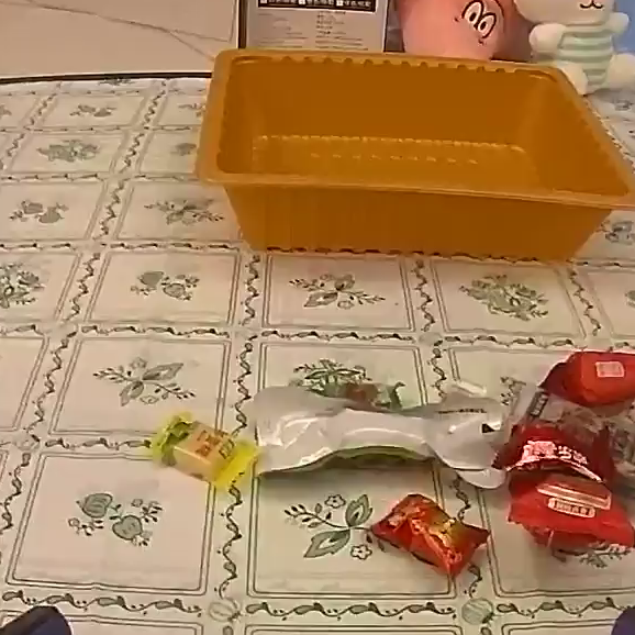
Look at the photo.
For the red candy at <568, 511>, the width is 0.030 meters.
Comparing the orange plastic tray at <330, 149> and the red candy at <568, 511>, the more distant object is the orange plastic tray.
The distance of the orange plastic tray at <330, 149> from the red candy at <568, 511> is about 0.390 meters.
